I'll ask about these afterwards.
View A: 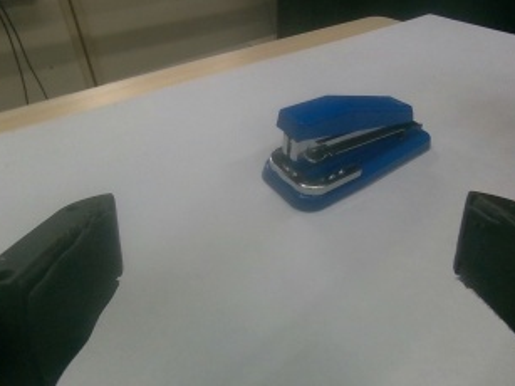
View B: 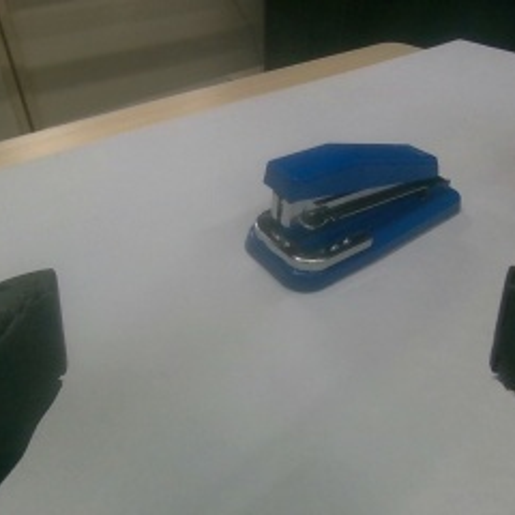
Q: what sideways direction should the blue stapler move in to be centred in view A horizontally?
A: Left
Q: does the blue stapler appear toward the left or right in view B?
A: Right
